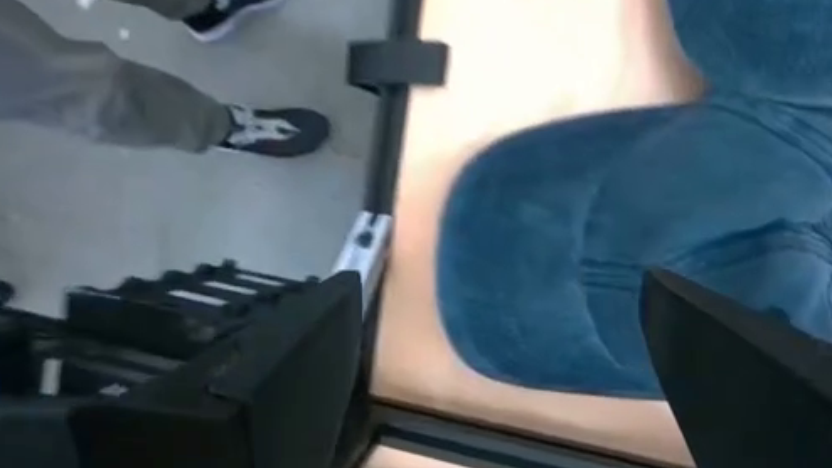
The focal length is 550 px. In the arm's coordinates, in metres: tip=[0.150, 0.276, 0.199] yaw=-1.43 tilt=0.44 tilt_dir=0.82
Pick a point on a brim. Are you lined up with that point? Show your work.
Brim: at (598, 201)
Where the gripper would land: (561, 230)
Error right in the picture ≈ 0.017 m
Error up in the picture ≈ 0.014 m
Picture right, in the arm's axes = (cos(yaw), sin(yaw)) = (cos(-1.43), sin(-1.43)) = (0.140, -0.990)
Picture up, in the arm's axes = (-sin(yaw), cos(yaw)) = (0.990, 0.140)
Move = error right × picture right + error up × picture up = 0.017 × (0.140, -0.990) + 0.014 × (0.990, 0.140) = (0.016, -0.015) m
Target = tip + move = (0.150, 0.276) + (0.016, -0.015) = (0.166, 0.261) m
Distance to move = √(0.016² + (-0.015)²) = 0.022 m
Lined up (within 0.02 m)? 0.022 ≥ 0.02, so no
